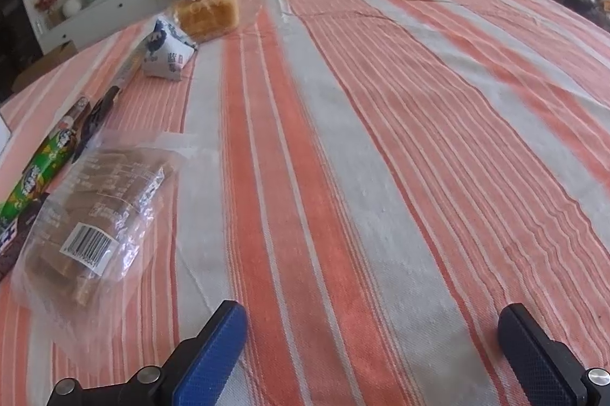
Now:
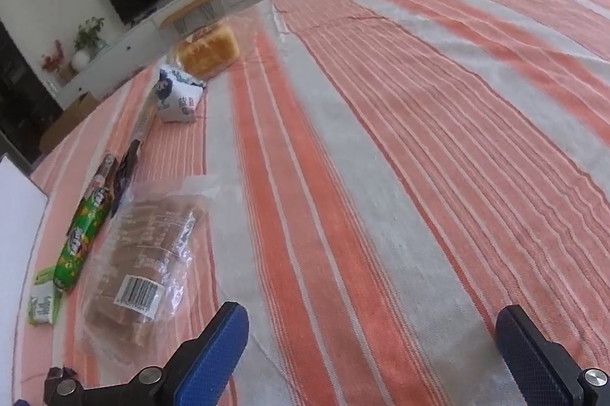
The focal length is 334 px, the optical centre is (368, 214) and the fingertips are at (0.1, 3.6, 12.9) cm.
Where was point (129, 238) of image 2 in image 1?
[89, 184]
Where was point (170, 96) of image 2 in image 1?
[161, 48]
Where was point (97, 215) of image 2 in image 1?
[58, 157]
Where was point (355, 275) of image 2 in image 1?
[334, 262]
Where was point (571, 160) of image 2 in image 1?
[561, 186]
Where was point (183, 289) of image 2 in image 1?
[139, 249]
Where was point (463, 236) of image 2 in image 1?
[452, 239]
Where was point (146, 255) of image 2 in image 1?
[104, 204]
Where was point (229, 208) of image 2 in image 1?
[203, 171]
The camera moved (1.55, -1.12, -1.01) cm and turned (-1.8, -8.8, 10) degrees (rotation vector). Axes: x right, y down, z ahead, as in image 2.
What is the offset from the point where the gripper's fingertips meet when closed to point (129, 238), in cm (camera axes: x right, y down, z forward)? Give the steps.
Same point in image 1: (89, 184)
Lens distortion: too large to triangulate
Depth by eye ≈ 16.9 cm
Right of the camera ≈ -14.9 cm
Down from the camera ≈ 1.5 cm
From the fingertips = (right, down, depth) − fingertips = (-14.9, 1.5, 16.9) − (0.1, 3.6, 12.9) = (-15.0, -2.1, 4.0) cm
Between the fingers? no
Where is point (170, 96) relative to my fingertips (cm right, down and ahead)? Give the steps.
Same point in image 1: (161, 48)
Lens distortion: too large to triangulate
Depth by eye ≈ 25.0 cm
Right of the camera ≈ -17.9 cm
Down from the camera ≈ -10.8 cm
From the fingertips = (right, down, depth) − fingertips = (-17.9, -10.8, 25.0) − (0.1, 3.6, 12.9) = (-18.0, -14.4, 12.1) cm
Between the fingers? no
